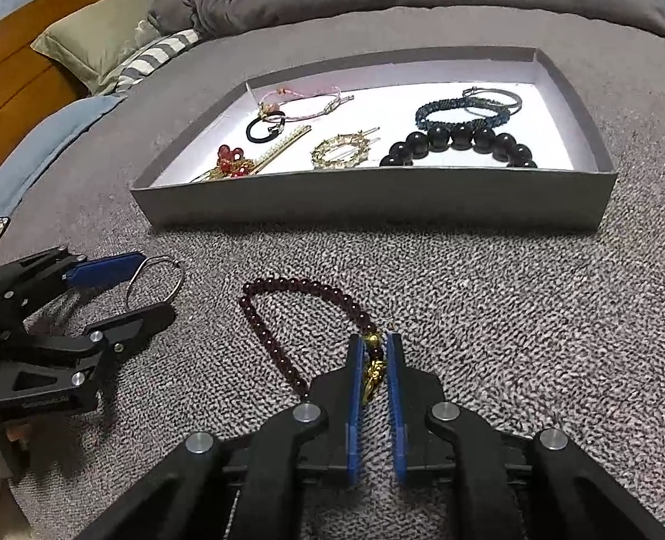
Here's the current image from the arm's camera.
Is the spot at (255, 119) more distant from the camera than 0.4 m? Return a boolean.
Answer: false
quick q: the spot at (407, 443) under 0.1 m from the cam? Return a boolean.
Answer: true
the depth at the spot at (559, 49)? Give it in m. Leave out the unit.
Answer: 0.293
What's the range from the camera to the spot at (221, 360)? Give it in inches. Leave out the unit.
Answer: 5.5
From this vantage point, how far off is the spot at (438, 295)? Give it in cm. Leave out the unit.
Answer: 13.1
